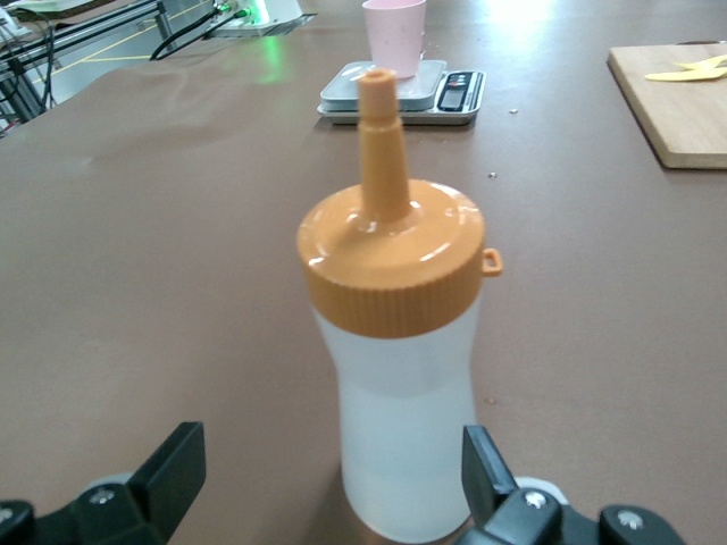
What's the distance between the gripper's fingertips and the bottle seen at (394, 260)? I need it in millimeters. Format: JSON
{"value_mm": 86}
